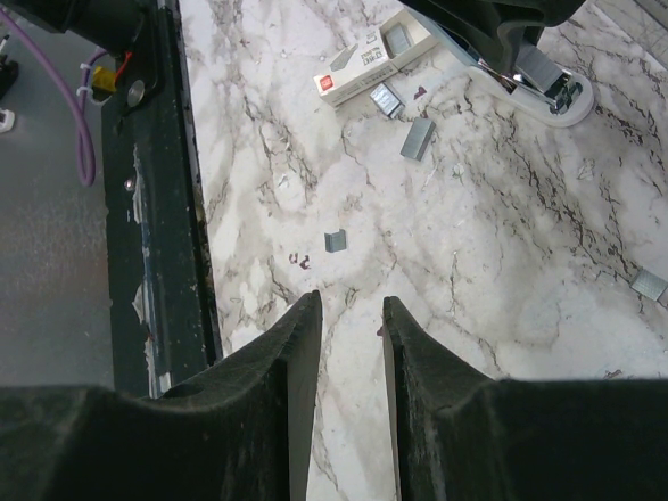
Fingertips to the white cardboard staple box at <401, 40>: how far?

21.2 centimeters

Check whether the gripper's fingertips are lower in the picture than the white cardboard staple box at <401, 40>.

yes

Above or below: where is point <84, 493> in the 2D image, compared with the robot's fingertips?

below

